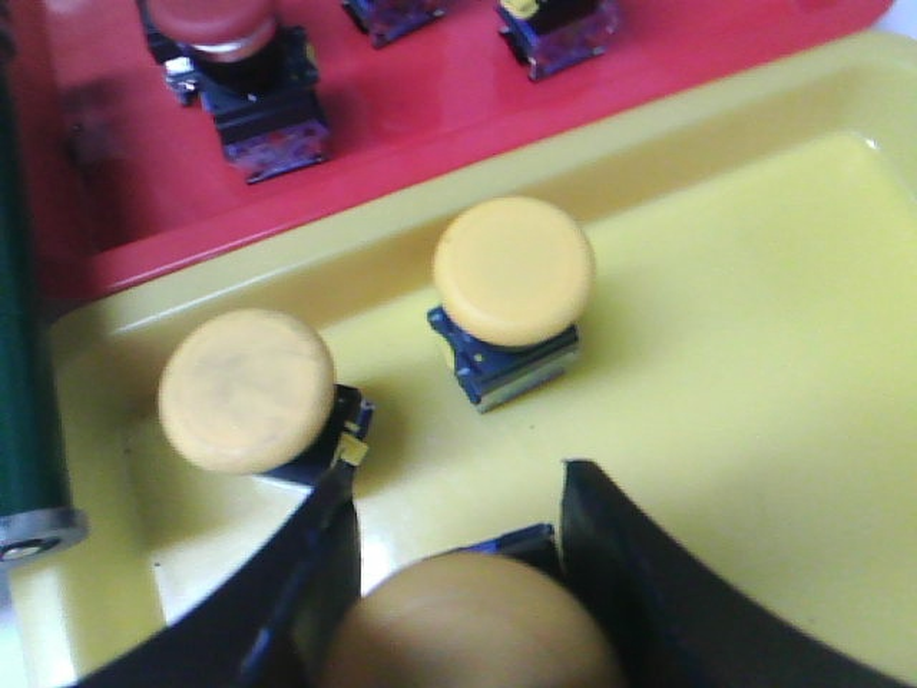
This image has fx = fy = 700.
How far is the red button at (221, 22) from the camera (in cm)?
19.7
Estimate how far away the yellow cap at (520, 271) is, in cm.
16.3
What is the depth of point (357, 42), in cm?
28.5
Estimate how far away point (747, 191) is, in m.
0.258
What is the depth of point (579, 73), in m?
0.277
